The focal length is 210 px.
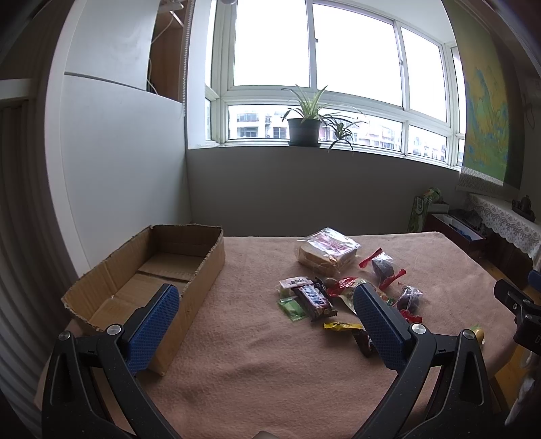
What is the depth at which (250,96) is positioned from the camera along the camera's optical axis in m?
1.338

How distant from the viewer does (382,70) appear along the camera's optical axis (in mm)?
1242

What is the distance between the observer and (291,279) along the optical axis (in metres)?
0.312

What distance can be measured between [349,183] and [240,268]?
0.696m

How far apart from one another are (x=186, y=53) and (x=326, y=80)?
3.836 ft

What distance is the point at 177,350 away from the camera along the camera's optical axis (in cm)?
19.4

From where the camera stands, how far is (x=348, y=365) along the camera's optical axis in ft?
0.583

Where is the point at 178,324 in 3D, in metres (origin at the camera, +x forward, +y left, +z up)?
(0.192, 0.095, -0.108)

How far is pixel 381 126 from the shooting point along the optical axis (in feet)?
4.792

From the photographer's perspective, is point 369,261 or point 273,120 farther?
point 273,120

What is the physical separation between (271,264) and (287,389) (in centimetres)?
23.3

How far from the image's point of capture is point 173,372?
16.5cm

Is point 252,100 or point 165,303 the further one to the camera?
point 252,100

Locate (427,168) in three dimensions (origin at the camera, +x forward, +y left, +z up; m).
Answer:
(0.827, -0.849, 0.296)

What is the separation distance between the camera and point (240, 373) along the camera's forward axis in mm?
175

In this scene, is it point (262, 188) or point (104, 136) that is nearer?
point (104, 136)

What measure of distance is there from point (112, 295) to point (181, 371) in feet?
0.612

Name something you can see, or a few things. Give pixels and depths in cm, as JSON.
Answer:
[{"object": "open cardboard box", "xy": [176, 256], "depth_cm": 38.3}, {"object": "bagged bread loaf", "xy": [326, 252], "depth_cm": 33.9}, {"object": "dark chocolate bar", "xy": [312, 298], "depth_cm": 26.4}, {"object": "yellow wrapper", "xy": [342, 326], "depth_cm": 21.8}, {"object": "potted plant", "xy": [306, 126], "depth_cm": 77.0}]
